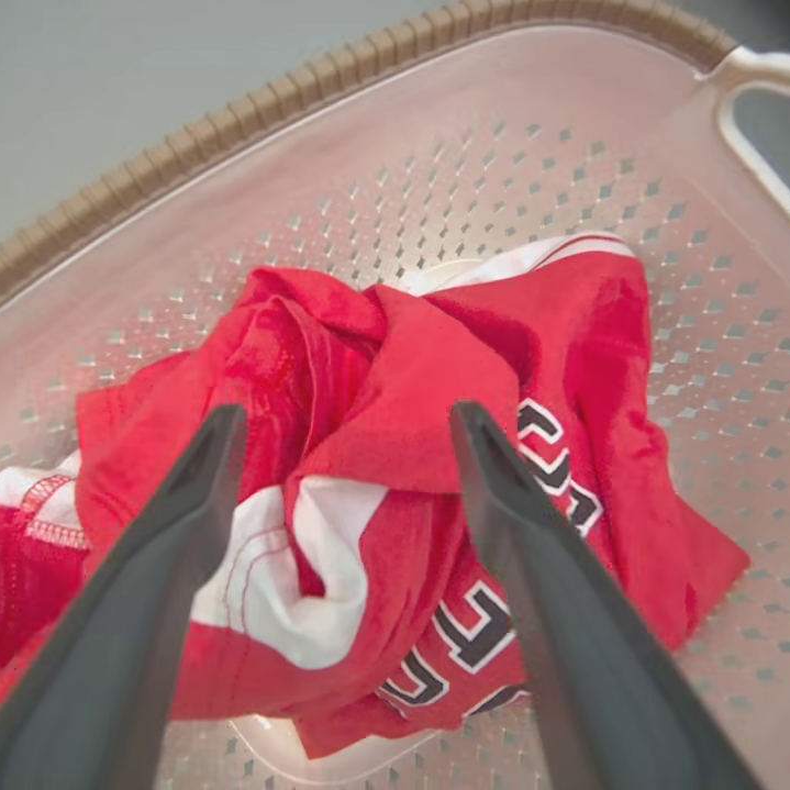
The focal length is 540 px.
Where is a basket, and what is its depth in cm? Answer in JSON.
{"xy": [510, 124], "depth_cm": 19.8}
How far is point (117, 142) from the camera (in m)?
0.328
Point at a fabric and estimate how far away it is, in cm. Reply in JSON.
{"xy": [348, 638], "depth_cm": 13.4}
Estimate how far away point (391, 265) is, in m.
0.243
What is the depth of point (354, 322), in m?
0.188
